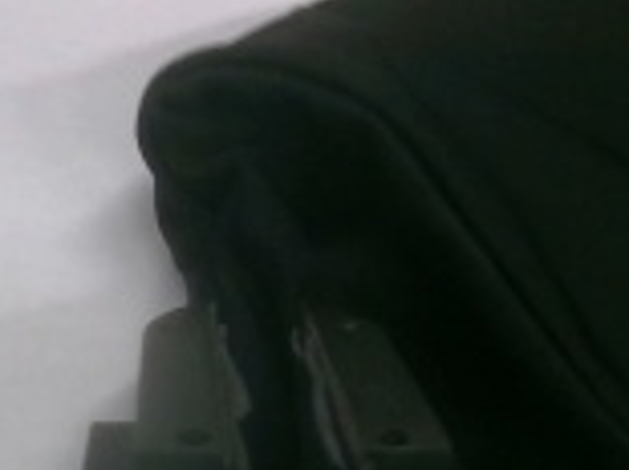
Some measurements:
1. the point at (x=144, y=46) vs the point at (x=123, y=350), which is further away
The point at (x=144, y=46).
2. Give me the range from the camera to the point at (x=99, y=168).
11.9 centimeters.
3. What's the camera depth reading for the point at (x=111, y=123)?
12.2 centimeters.
